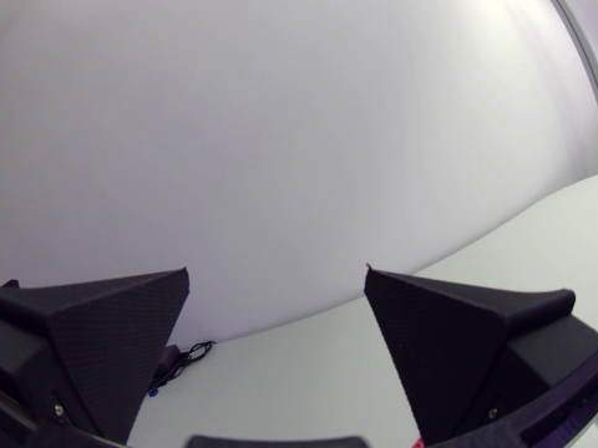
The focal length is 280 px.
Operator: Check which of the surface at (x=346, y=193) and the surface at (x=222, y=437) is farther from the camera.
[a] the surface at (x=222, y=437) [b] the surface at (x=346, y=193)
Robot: b
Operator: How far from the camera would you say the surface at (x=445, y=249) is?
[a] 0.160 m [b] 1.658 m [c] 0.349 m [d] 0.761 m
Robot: d
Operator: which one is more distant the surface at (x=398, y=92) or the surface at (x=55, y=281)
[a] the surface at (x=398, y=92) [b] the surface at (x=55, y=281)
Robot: b
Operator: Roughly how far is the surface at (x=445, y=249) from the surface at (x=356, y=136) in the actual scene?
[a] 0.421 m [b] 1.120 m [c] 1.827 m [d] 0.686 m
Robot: a
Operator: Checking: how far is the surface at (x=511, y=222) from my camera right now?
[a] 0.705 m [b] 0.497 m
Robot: a
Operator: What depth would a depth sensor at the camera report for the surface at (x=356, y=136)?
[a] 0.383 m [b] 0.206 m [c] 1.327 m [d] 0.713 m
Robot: d
